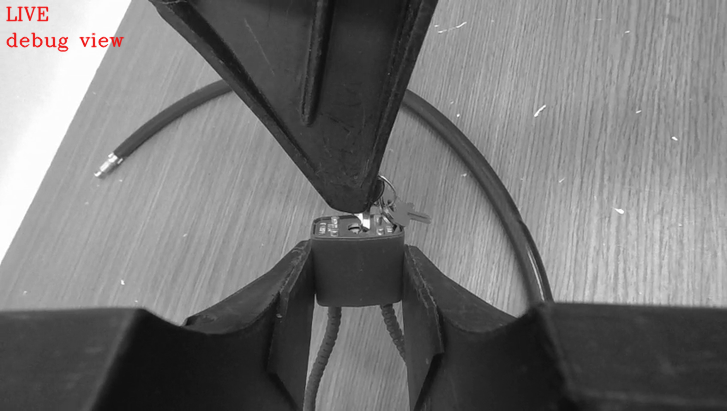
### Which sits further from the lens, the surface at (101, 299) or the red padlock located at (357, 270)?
The surface at (101, 299)

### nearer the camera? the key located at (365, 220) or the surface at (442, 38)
The key located at (365, 220)

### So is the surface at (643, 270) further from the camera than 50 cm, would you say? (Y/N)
N

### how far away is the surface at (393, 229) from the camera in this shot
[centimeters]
About 13 cm

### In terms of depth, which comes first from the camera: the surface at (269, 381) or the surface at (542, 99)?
The surface at (269, 381)

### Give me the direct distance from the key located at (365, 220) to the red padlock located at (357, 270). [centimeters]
About 2 cm

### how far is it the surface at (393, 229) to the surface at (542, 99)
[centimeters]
About 16 cm

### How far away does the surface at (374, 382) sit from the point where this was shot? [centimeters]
About 22 cm

